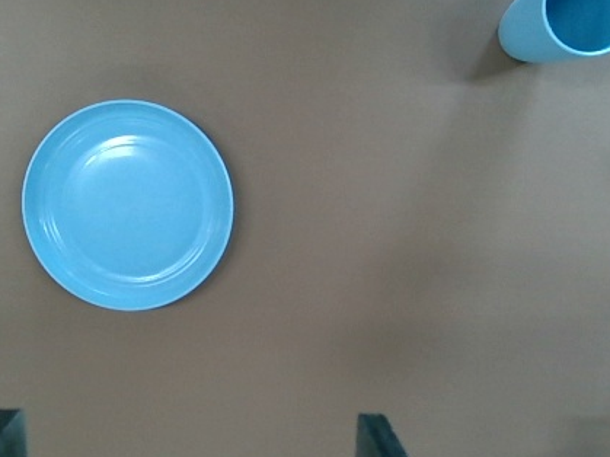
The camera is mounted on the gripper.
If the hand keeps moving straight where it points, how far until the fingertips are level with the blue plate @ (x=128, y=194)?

39.2cm.

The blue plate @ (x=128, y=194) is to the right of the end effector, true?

No.

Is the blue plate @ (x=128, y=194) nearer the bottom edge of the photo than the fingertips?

No.

